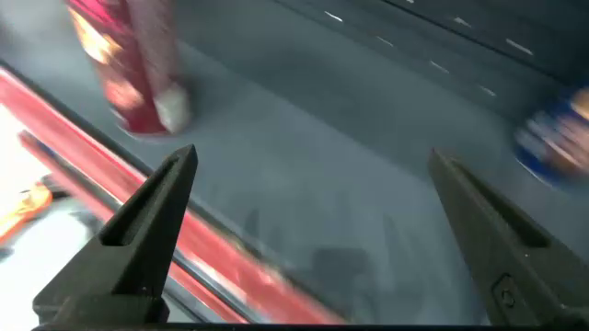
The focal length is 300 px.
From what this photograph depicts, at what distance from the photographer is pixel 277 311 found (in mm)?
232

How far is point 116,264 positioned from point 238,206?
19.0 centimetres

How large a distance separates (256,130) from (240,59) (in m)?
0.12

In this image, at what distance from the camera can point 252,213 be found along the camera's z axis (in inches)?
10.19

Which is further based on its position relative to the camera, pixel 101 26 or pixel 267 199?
pixel 267 199

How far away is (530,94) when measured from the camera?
365 millimetres

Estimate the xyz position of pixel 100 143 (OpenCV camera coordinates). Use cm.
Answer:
(-17.3, -2.1, 26.7)

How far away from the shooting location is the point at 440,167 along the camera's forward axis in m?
0.12

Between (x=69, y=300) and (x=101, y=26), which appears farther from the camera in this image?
(x=101, y=26)

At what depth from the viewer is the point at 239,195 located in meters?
0.27

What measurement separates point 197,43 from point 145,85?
181 millimetres

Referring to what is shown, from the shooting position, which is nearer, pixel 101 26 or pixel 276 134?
pixel 101 26

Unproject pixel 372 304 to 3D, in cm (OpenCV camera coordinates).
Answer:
(6.1, 10.7, 23.2)

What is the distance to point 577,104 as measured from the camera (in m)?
0.28

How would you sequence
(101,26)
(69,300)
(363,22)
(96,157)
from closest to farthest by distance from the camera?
(69,300)
(101,26)
(96,157)
(363,22)

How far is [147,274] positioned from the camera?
0.08 meters

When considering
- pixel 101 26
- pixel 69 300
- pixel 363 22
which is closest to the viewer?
pixel 69 300

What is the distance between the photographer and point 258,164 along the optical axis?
11.45 inches

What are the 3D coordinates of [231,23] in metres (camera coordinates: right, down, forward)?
(-0.088, -0.204, 0.423)

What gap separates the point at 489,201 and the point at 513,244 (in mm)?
19

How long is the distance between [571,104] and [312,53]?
0.931ft

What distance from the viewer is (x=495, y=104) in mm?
384

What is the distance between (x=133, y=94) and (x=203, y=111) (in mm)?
87
